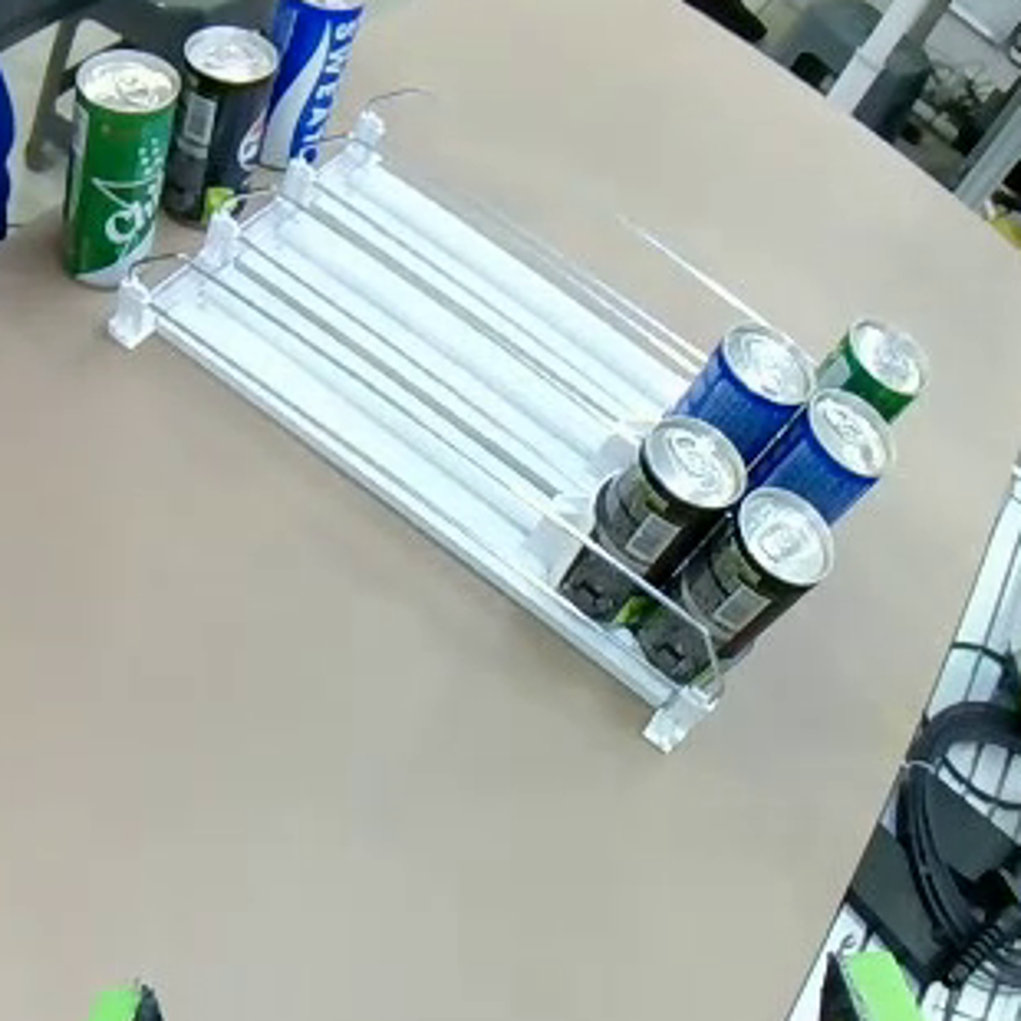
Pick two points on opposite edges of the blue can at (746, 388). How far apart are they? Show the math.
Real span ≈ 4.8 cm
Opposite edges: (709, 361), (789, 420)
Span in the image = √((789 − 709)² + (420 − 361)²) = 99 px
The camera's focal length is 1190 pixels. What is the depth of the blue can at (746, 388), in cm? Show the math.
Distance = focal length × real span ÷ span in the image = 1190 × 4.8 ÷ 99 = 57.7 cm
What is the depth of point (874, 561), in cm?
71.8
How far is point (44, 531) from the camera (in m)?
0.558
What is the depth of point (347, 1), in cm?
61.8
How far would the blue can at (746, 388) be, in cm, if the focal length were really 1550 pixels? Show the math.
Distance = focal length × real span ÷ span in the image = 1550 × 4.8 ÷ 99 = 75.2 cm
